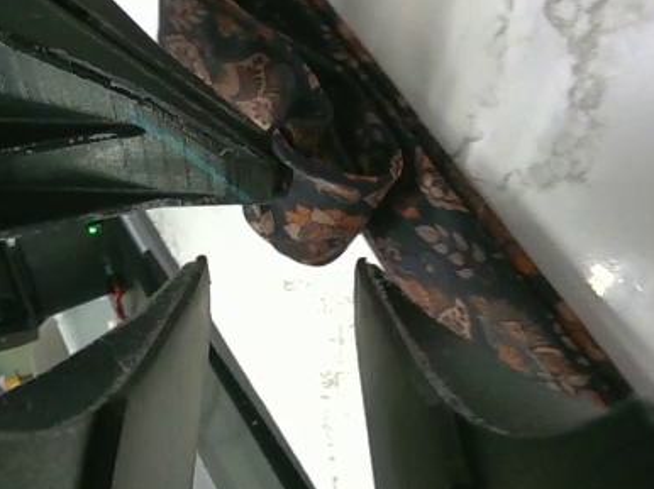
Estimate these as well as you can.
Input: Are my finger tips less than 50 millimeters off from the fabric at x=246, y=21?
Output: nope
